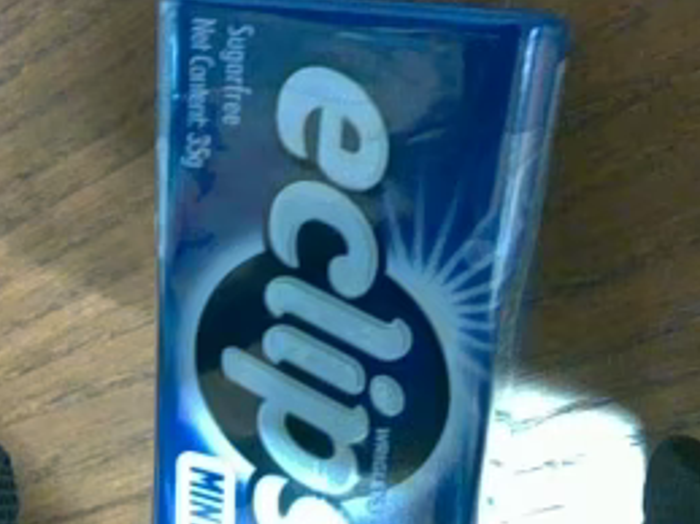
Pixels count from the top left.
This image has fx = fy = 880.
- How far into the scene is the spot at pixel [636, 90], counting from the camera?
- That's 94 mm.
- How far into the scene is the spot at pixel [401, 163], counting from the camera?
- That's 80 mm.
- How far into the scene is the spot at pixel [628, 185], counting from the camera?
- That's 97 mm.
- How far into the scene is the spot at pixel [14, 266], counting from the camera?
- That's 124 mm.
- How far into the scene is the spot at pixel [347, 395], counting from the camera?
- That's 89 mm.
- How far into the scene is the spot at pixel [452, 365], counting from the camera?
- That's 85 mm.
